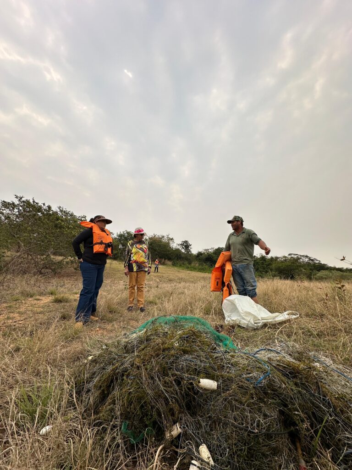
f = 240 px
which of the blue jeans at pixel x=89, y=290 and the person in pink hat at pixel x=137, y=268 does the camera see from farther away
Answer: person in pink hat
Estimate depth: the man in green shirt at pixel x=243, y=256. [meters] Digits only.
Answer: 3.89
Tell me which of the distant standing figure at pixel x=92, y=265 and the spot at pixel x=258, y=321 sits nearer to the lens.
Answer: spot at pixel x=258, y=321
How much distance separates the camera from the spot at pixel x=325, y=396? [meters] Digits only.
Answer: 1.68
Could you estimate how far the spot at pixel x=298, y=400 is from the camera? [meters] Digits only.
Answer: 1.62
